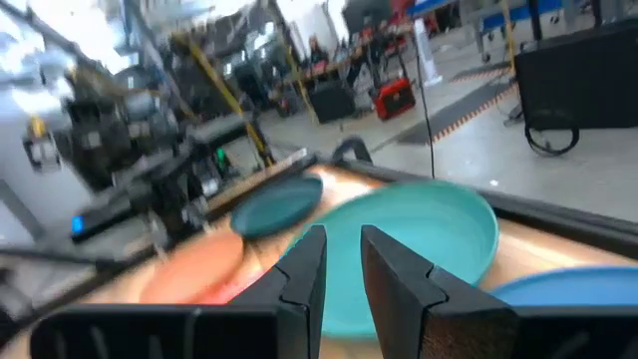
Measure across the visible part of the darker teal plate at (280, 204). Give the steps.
True size ≈ 18.8 cm
Edge pixels: (231, 227), (322, 189)
Apparent size = sqrt((322 - 231)^2 + (227 - 189)^2) = 99 px
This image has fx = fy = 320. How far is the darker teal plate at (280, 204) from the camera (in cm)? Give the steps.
Depth = focal length * true size / apparent size = 320 * 18.8 / 99 = 60.8 cm
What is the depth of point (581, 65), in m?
1.827
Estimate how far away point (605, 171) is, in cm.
159.8
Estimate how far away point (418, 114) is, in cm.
363.8
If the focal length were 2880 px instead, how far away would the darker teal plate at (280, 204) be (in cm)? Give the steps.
Depth = focal length * true size / apparent size = 2880 * 18.8 / 99 = 546.9 cm
